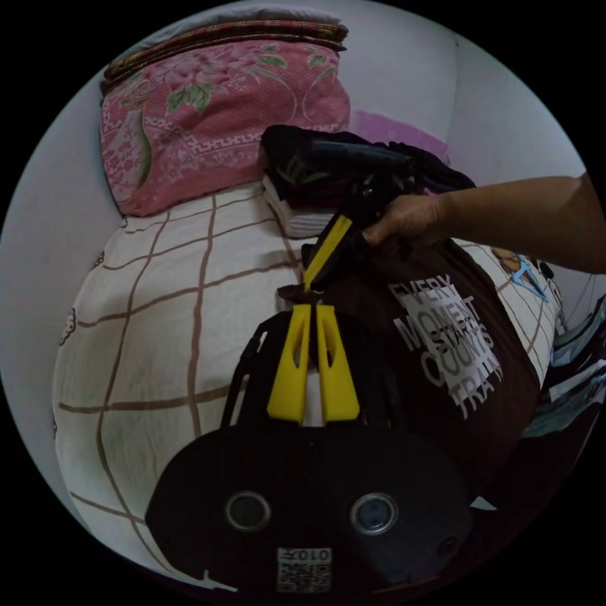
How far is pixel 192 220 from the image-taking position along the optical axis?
49.9 centimetres

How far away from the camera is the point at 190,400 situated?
19.7cm

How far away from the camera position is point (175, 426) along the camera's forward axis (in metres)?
0.172

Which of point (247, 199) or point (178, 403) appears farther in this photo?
point (247, 199)

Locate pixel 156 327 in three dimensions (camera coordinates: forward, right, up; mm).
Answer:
(260, -276, -34)

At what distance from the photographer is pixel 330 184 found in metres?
0.317

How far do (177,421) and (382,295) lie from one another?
1.269 ft

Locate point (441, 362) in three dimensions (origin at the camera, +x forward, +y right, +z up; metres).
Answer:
(0.230, 0.218, -0.085)

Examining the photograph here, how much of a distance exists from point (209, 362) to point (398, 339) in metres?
0.288

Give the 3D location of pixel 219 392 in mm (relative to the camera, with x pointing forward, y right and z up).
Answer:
(208, -117, -111)

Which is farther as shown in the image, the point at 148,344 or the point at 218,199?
the point at 218,199

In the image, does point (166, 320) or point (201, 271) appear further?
point (201, 271)

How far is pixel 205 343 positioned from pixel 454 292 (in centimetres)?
51.7

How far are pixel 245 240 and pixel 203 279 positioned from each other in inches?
5.93

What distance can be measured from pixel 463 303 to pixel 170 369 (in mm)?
579

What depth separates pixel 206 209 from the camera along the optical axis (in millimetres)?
541

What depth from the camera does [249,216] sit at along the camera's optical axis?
0.494m

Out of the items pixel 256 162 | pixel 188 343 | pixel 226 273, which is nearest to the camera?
pixel 188 343

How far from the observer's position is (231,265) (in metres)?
0.357

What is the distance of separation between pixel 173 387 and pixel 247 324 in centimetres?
15.3

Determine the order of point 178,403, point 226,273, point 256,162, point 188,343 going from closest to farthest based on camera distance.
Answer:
point 178,403
point 188,343
point 226,273
point 256,162

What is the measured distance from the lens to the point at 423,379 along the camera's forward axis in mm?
216

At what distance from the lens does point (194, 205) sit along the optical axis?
538 millimetres
